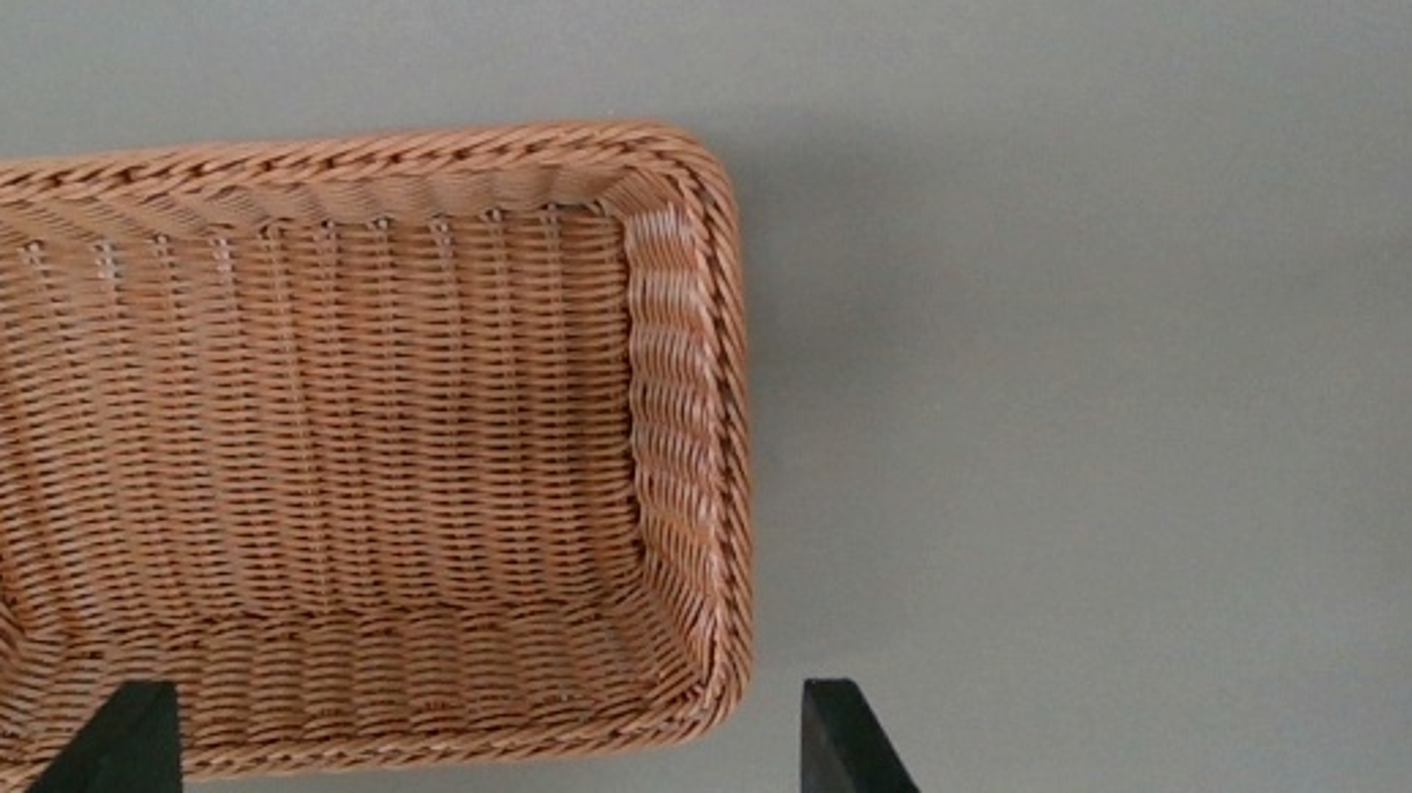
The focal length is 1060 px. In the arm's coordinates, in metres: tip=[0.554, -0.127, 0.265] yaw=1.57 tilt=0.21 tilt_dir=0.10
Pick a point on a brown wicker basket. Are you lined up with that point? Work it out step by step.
Brown wicker basket: at (265, 459)
Spot straight below the gripper: (516, 268)
Gap right in the picture ≈ -0.104 m
Gap up in the picture ≈ -0.077 m
Picture right, in the arm's axes = (cos(yaw), sin(yaw)) = (cos(1.57), sin(1.57)) = (0.001, 1.000)
Picture up, in the arm's axes = (-sin(yaw), cos(yaw)) = (-1.000, 0.001)
Move = gap right × picture right + gap up × picture up = -0.104 × (0.001, 1.000) + (-0.077) × (-1.000, 0.001) = (0.077, -0.104) m
Goal = tip + move = (0.554, -0.127) + (0.077, -0.104) = (0.631, -0.231) m
Distance to move = √(0.077² + (-0.104)²) = 0.129 m
Lined up (within 0.02 m)? 0.129 ≥ 0.02, so no
